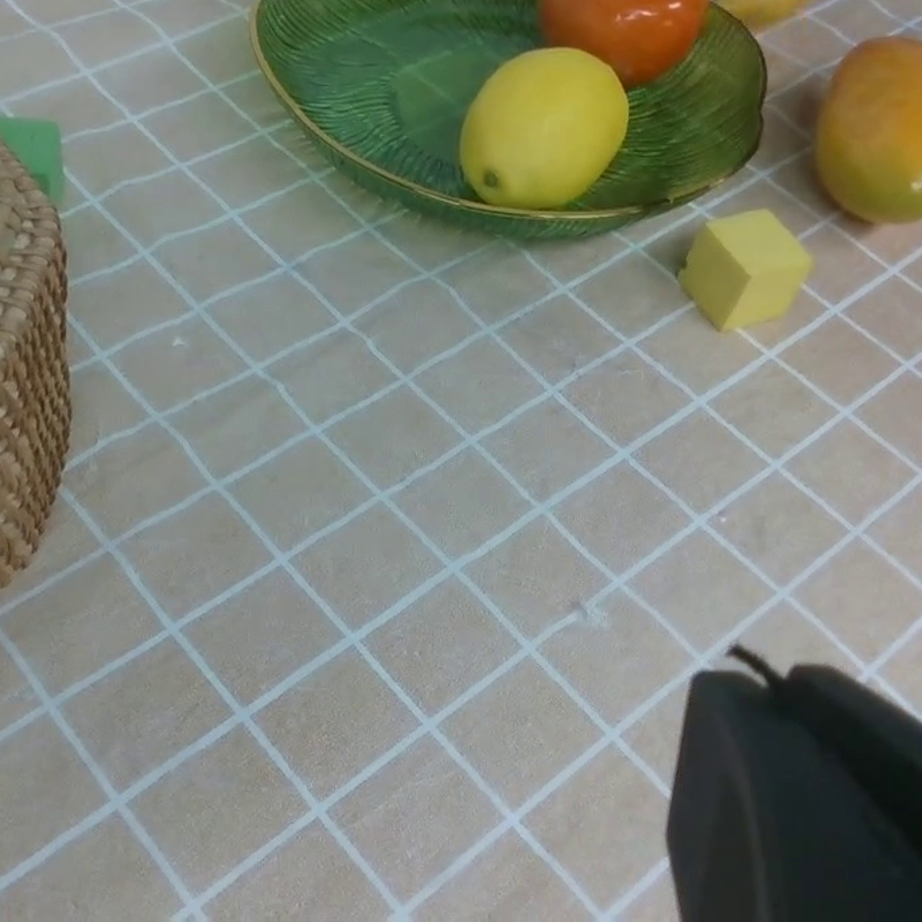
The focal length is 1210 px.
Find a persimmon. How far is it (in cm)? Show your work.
Pixel: (623, 2)
Edges: (540, 20), (701, 20)
Apparent size = 701 - 540 = 161 px
Real size ~ 7.8 cm
Distance = focal length * real size / apparent size = 1210 * 7.8 / 161 = 58.6 cm
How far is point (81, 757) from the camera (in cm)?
38.9
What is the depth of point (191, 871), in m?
0.370
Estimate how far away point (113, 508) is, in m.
0.451
